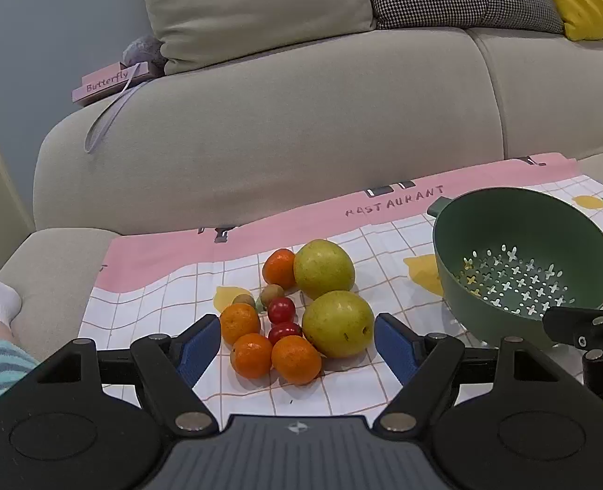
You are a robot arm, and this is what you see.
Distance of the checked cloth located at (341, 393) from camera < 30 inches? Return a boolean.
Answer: true
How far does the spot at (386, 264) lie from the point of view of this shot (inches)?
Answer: 15.8 inches
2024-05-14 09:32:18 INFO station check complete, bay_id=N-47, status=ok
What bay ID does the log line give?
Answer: The bay ID is N-47.
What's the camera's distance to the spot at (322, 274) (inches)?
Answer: 13.9 inches
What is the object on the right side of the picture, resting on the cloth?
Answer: A dark green colander
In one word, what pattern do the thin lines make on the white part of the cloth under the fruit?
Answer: Grid
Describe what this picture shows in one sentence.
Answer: A robot gripper faces a light-coloured sofa where various fruits and a dark green colander sit on a white and pink cloth.
